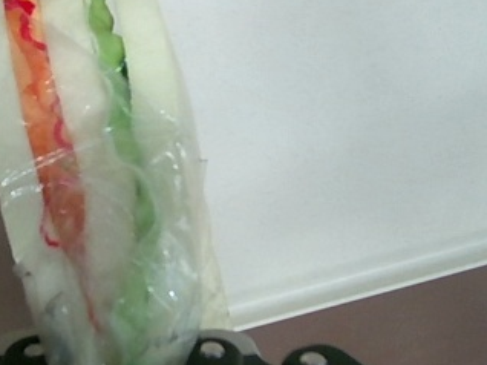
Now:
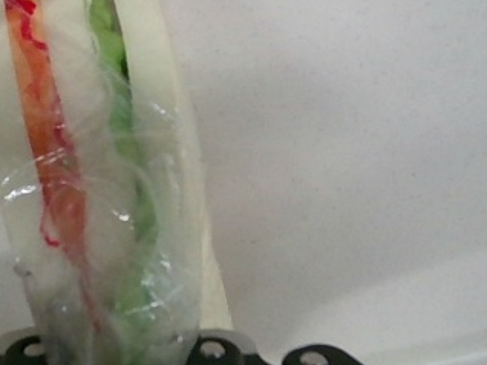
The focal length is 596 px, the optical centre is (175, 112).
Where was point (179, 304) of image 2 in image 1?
moved
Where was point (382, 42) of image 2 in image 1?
[345, 73]
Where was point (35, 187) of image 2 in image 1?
moved
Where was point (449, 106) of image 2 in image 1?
[382, 111]
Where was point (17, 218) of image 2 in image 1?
moved
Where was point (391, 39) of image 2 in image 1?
[350, 71]
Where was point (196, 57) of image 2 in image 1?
[241, 80]
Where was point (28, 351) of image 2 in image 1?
on the gripper
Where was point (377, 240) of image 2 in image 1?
[342, 191]
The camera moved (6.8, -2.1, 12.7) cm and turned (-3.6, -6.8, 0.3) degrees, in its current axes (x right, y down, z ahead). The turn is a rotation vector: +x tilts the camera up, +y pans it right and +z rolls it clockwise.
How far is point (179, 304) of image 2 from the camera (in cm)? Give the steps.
Same point in image 1: it moved, so can't triangulate
Depth by eye ≈ 11.9 cm
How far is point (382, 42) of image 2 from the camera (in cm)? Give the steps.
Same point in image 1: (345, 73)
Lens distortion: small
With the camera's turn undone = (345, 73) rotated by (3.6, 6.8, -0.3) degrees = (426, 32)
Disparity in x = 426 − 382 = 44 px
Pixels from centre = 426 − 175 = 251 px
Depth = (focal length × move right − pixels from centre × move ahead) / disparity = (596 × 6.8 − 251 × 12.7) / 44 = (4052.8 − 3187.7) / 44 = 865.1 / 44 = 19.7 cm
